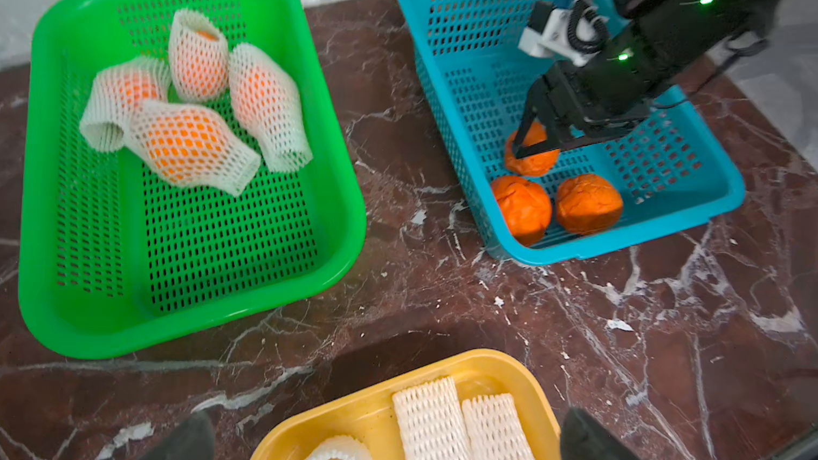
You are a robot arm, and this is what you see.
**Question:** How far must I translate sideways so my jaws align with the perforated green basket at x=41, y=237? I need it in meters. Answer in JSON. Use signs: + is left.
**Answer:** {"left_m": 0.268}

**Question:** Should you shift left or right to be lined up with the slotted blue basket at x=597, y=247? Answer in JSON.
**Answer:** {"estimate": "right"}

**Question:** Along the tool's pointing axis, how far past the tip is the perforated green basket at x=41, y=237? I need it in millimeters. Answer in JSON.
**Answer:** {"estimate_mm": 187}

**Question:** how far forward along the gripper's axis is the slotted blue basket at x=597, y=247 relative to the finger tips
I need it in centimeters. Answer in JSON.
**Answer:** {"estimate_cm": 20.6}

